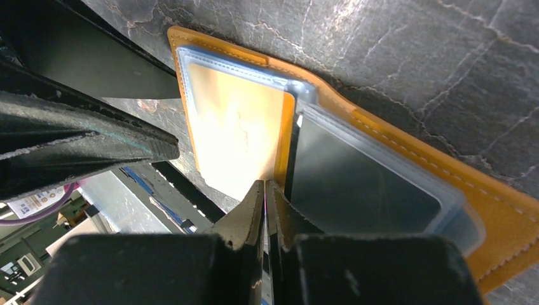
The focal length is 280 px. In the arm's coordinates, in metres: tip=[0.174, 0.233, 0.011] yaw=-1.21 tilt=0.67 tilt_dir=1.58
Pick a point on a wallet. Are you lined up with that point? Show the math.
Wallet: at (278, 129)
Spot straight below the gripper: (272, 178)
Gap right in the picture ≈ 0.009 m
Gap up in the picture ≈ 0.040 m
Picture right, in the arm's axes = (cos(yaw), sin(yaw)) = (cos(-1.21), sin(-1.21)) = (0.353, -0.936)
Picture up, in the arm's axes = (-sin(yaw), cos(yaw)) = (0.936, 0.353)
Move = gap right × picture right + gap up × picture up = 0.009 × (0.353, -0.936) + 0.040 × (0.936, 0.353) = (0.041, 0.006) m
New position = tip + move = (0.174, 0.233) + (0.041, 0.006) = (0.215, 0.239) m
Distance to move = √(0.041² + 0.006²) = 0.041 m
Lined up (within 0.02 m)? 0.041 ≥ 0.02, so no
